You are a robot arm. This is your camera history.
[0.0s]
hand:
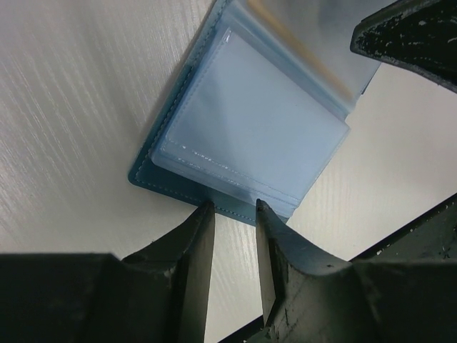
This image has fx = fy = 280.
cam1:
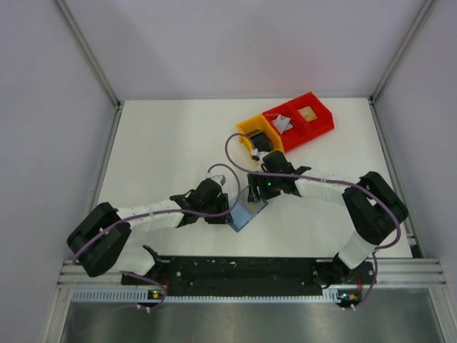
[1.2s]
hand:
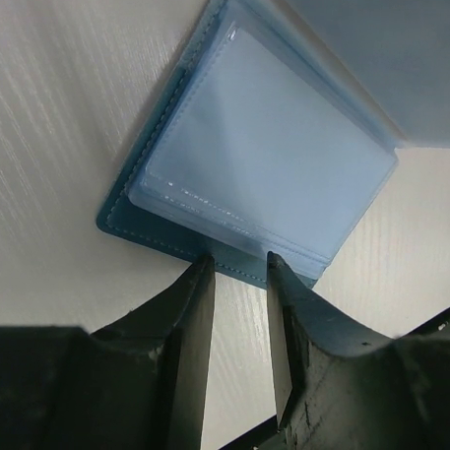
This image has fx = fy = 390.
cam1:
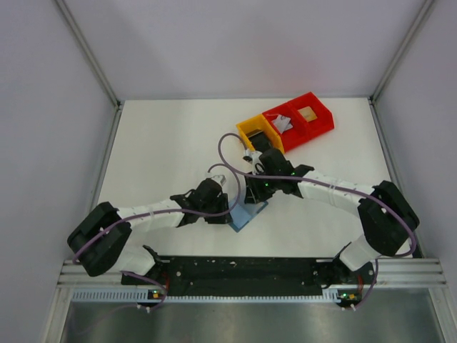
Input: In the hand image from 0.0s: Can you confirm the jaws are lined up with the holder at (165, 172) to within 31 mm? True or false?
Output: false
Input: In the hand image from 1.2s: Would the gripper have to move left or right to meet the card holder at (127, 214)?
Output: left
